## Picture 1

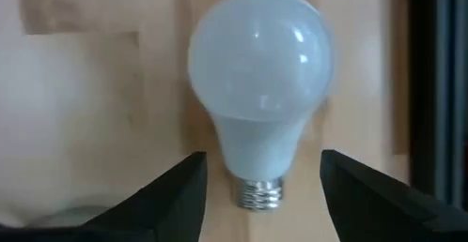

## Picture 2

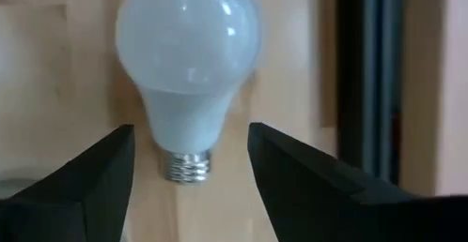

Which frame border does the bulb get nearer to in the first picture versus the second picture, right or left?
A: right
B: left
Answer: A
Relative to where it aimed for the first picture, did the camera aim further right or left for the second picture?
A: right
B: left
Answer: A
